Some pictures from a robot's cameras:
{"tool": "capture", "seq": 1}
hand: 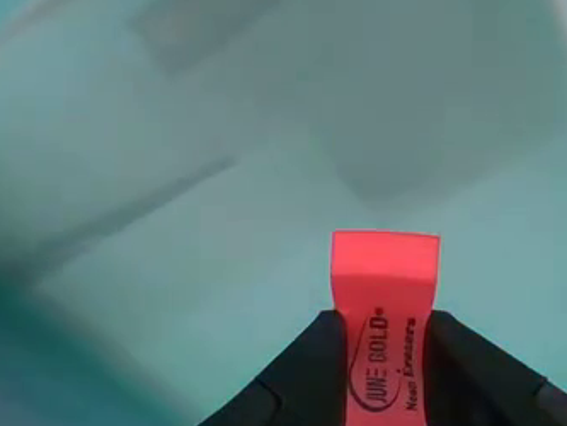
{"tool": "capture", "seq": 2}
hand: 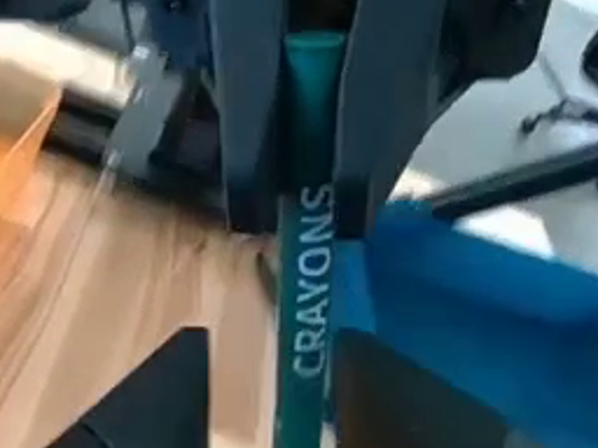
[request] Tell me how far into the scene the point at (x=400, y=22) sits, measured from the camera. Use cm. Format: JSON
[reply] {"value_cm": 11.6}
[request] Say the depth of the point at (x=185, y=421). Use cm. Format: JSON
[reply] {"value_cm": 7.5}
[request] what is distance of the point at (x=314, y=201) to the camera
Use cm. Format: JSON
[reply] {"value_cm": 12.7}
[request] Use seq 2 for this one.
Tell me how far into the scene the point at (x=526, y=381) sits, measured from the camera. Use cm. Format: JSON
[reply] {"value_cm": 57.0}
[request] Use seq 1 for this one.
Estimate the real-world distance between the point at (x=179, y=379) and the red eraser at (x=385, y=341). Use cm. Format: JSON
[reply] {"value_cm": 12.7}
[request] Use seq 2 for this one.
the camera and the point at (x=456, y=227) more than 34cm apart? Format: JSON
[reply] {"value": true}
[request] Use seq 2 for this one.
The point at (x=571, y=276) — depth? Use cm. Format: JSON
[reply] {"value_cm": 60.0}
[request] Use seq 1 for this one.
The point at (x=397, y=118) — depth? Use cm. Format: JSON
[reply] {"value_cm": 15.4}
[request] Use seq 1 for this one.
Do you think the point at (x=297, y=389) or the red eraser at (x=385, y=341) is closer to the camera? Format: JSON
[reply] {"value": "point at (x=297, y=389)"}
